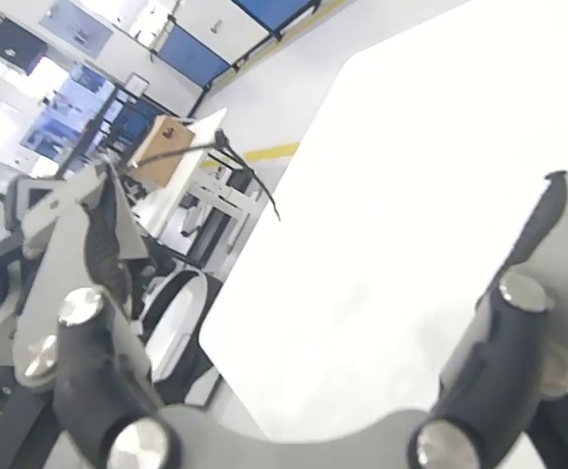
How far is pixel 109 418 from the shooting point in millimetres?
75

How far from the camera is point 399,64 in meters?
0.543

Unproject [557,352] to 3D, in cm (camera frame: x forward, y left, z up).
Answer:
(7.5, -5.3, -2.2)

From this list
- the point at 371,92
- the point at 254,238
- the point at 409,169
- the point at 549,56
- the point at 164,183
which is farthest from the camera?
the point at 164,183

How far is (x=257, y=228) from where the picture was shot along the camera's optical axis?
707 millimetres

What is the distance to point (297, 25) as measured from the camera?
3916mm

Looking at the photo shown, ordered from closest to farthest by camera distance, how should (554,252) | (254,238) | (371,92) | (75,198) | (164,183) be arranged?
(554,252) < (75,198) < (371,92) < (254,238) < (164,183)

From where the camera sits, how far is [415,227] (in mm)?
390

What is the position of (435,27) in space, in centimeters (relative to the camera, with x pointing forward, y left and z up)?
(50.1, -21.6, 29.5)

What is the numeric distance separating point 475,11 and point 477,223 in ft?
0.992

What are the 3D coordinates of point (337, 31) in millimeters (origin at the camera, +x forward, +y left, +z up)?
(2988, -443, 1669)

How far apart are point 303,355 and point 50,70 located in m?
5.792

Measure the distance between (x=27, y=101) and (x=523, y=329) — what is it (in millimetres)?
6072

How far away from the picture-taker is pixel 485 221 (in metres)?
0.326

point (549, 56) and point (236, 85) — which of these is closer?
point (549, 56)

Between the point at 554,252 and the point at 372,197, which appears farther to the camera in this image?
the point at 372,197

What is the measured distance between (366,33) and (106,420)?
2935 millimetres

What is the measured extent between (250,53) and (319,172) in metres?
4.901

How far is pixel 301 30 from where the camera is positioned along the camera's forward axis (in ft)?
12.312

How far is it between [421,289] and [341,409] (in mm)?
133

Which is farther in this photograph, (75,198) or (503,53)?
(503,53)

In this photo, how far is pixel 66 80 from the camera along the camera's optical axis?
4.916 m

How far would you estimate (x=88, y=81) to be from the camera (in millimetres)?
4851
